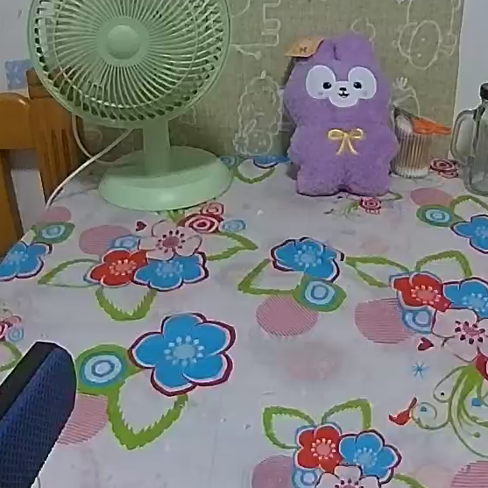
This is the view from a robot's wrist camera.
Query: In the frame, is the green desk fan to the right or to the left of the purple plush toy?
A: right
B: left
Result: B
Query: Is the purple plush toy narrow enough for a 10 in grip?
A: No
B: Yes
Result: B
